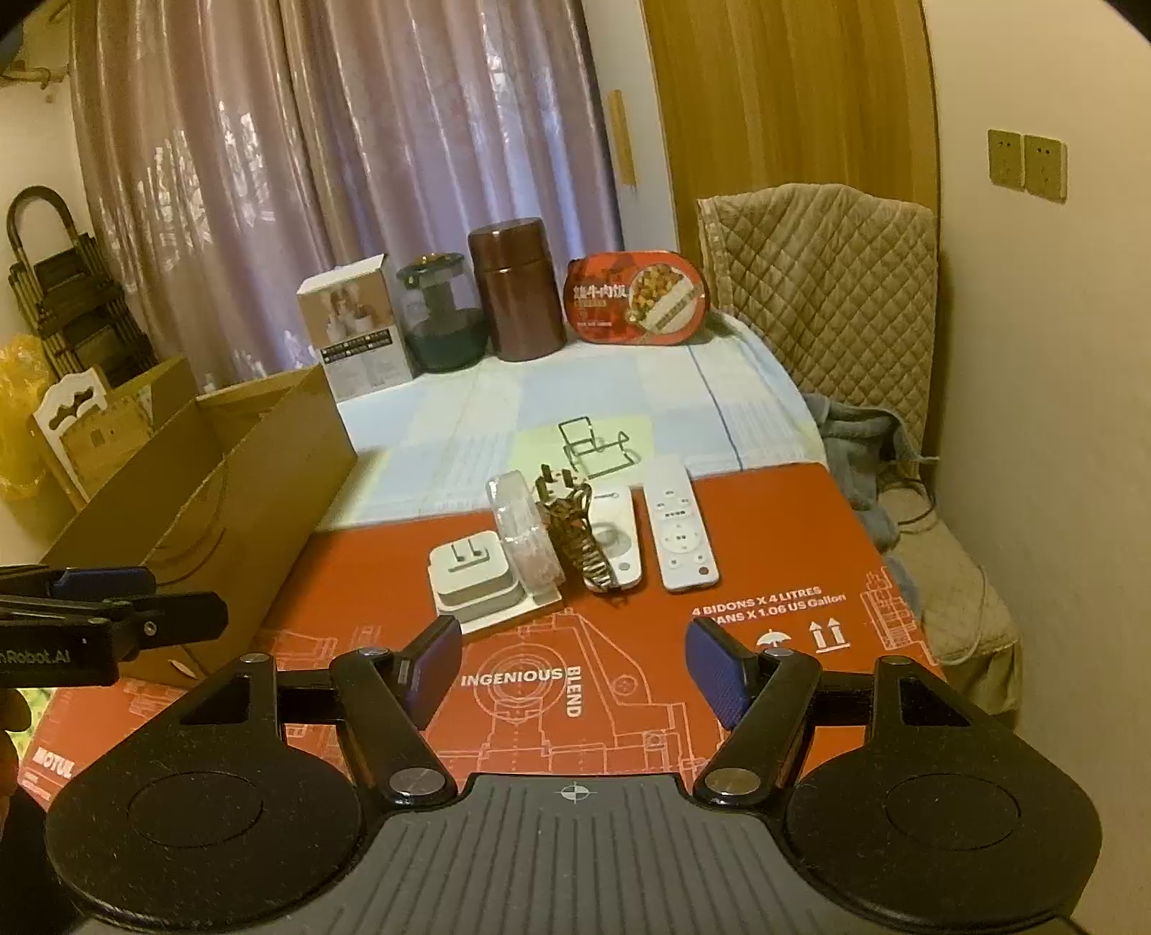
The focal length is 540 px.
- the white remote real width (inches): 1.6
- the open cardboard box depth estimate (inches): 15.4
- the white plug adapter camera distance (inches): 15.0
